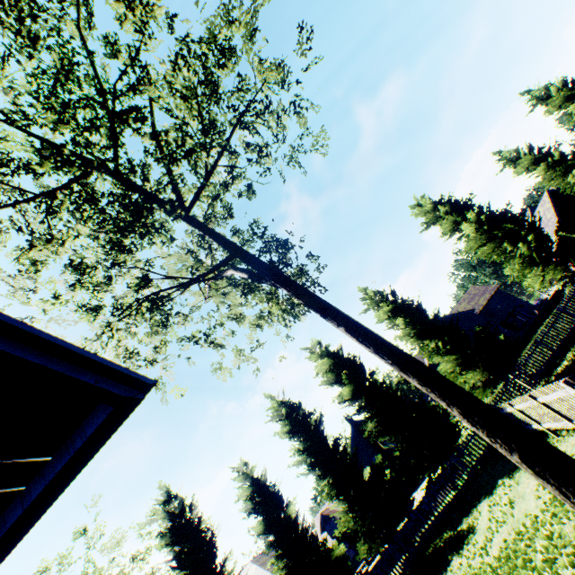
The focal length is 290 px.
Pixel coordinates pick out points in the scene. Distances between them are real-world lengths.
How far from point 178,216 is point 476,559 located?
47.7 ft

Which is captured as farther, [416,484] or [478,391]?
[416,484]

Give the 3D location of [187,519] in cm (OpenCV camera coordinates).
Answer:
(-691, 1602, 1983)

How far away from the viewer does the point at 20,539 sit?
6.65 feet

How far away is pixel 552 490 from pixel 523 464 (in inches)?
24.2

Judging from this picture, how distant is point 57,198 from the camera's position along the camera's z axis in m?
10.2

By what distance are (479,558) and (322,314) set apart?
8.17 m

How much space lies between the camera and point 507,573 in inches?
245

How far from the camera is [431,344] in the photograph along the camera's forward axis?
20.1 m

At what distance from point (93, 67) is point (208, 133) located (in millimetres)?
5758

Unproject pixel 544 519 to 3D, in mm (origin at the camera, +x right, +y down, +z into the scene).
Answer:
(5708, 5150, 6375)

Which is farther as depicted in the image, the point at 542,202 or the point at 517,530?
the point at 542,202

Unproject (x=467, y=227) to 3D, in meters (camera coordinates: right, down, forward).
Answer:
(13.91, -4.61, 22.20)

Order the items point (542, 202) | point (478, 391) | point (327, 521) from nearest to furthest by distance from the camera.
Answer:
point (478, 391), point (542, 202), point (327, 521)

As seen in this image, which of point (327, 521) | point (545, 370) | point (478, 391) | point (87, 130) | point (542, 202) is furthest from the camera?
point (327, 521)

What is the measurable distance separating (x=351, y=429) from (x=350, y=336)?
1634 inches

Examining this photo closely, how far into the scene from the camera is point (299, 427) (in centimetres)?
2022

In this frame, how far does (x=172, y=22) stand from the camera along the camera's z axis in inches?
338

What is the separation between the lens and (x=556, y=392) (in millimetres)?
6621

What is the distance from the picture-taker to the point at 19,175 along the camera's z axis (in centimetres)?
908

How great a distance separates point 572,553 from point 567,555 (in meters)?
0.17

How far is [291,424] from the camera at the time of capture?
20453 mm
